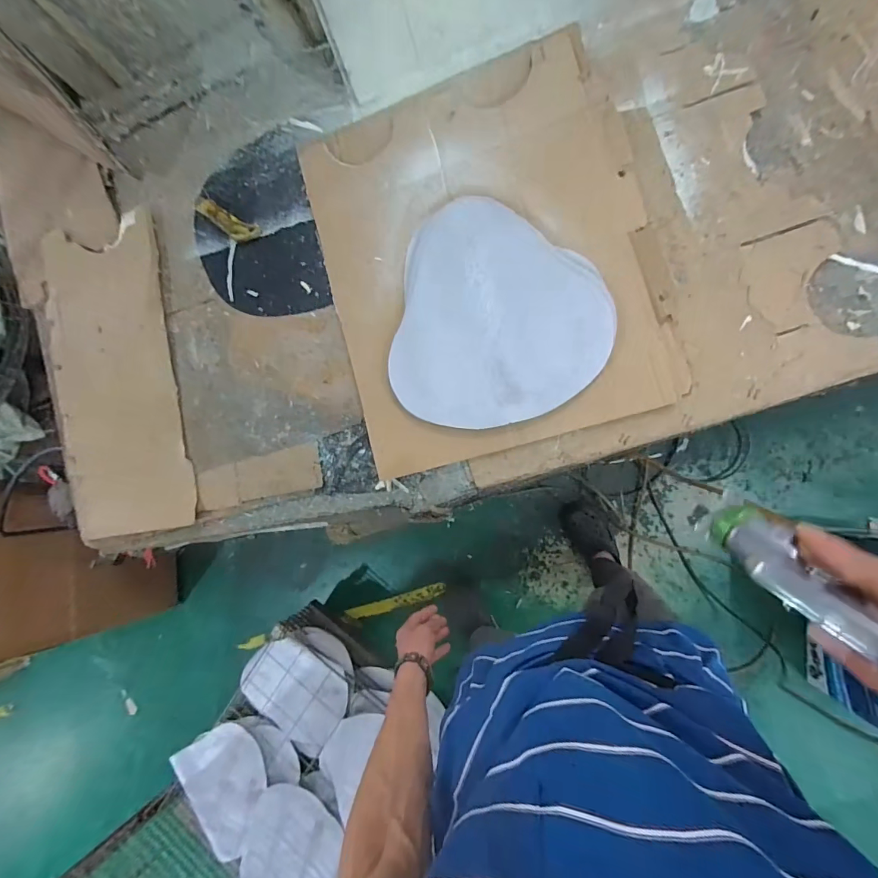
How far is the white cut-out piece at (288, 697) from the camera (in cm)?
121.0
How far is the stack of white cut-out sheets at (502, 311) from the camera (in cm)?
65.3
